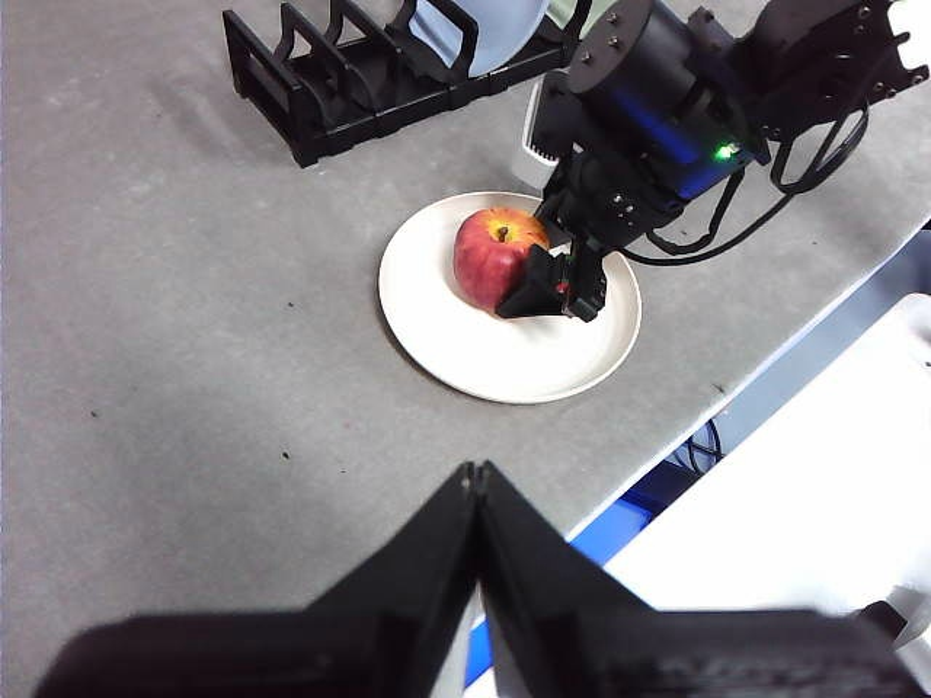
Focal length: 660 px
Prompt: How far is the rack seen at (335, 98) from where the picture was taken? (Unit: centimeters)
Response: 56.2 centimeters

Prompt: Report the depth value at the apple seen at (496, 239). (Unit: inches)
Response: 18.7 inches

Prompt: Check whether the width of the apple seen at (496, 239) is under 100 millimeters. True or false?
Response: true

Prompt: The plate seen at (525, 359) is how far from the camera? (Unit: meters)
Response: 0.484 meters

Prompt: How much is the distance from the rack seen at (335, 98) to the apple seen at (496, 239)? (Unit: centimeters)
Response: 20.9 centimeters

